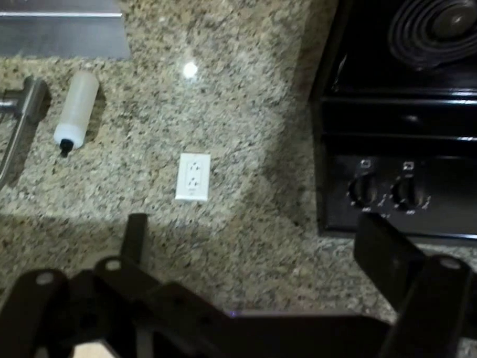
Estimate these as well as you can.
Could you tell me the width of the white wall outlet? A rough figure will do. about 0.07 metres
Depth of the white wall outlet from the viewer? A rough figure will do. about 0.85 metres
